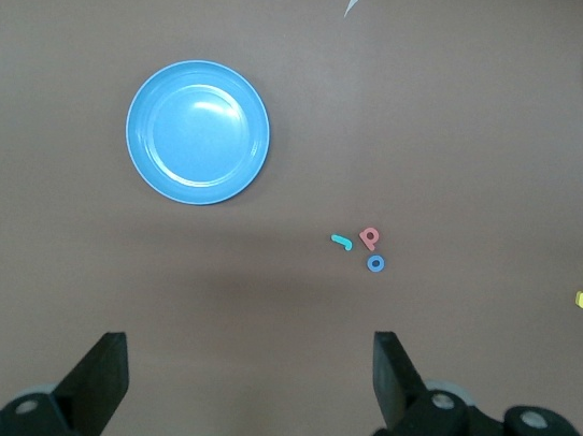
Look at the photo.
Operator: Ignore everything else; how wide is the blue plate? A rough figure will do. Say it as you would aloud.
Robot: Eight inches.
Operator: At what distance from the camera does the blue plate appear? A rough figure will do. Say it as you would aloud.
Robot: Twenty-four inches.
